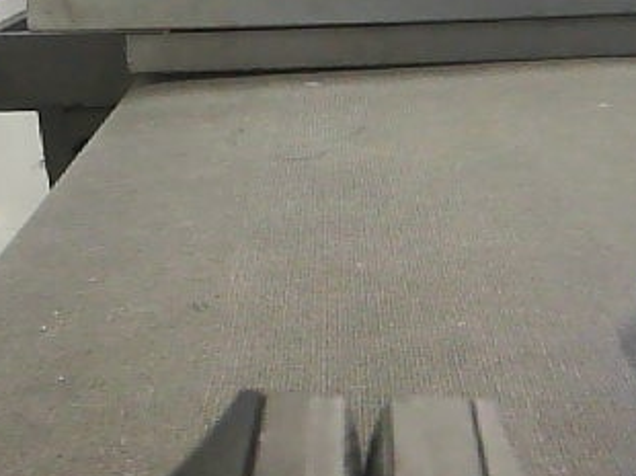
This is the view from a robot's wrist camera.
<question>Which is further into the scene, the surface at (232, 275) or the surface at (189, 415)?</question>
<answer>the surface at (232, 275)</answer>
<question>Which is further into the scene, the surface at (620, 128) or the surface at (360, 228)?</question>
<answer>the surface at (620, 128)</answer>
<question>Which is further into the scene, the surface at (351, 126) or the surface at (29, 56)?</question>
<answer>the surface at (29, 56)</answer>
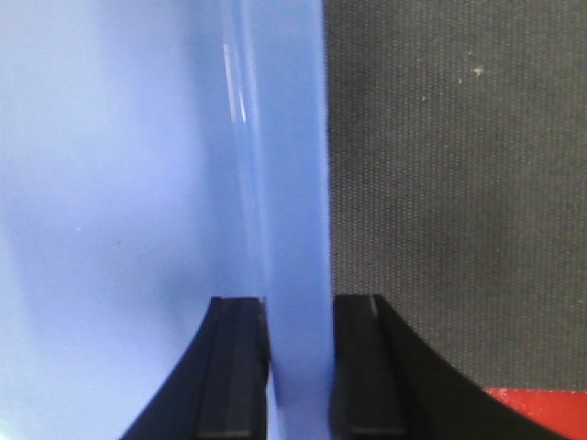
<question>Which is further into the scene, the surface at (273, 416) or the surface at (447, 114)?</question>
<answer>the surface at (447, 114)</answer>
<question>Which is further into the scene, the surface at (49, 270) or the surface at (341, 303)?</question>
<answer>the surface at (49, 270)</answer>
<question>Which is further into the scene, the surface at (400, 85) or the surface at (343, 342)?</question>
<answer>the surface at (400, 85)</answer>
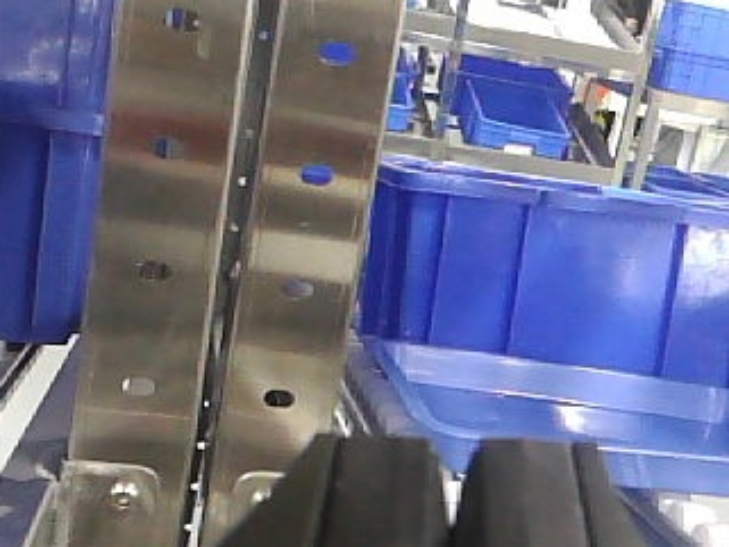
<question>Which is further into the scene, the perforated uprights at pixel (296, 121) or the surface at (659, 225)?</question>
<answer>the surface at (659, 225)</answer>
<question>Which is further into the scene, the surface at (459, 253) or the surface at (700, 527)?</question>
<answer>the surface at (459, 253)</answer>
<question>Which is further into the scene, the surface at (173, 407) or the surface at (350, 545)?</question>
<answer>the surface at (173, 407)</answer>
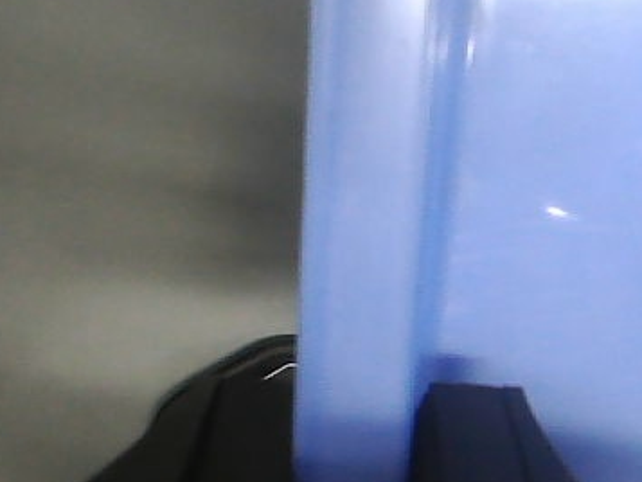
<question>Which is further into the scene, the surface at (22, 330) or the surface at (437, 232)?</question>
<answer>the surface at (22, 330)</answer>
<question>Which is further into the scene, the surface at (509, 243) or the surface at (18, 452)?</question>
<answer>the surface at (18, 452)</answer>
<question>Which is further into the scene, the surface at (596, 112) or the surface at (6, 313)?</question>
<answer>the surface at (6, 313)</answer>
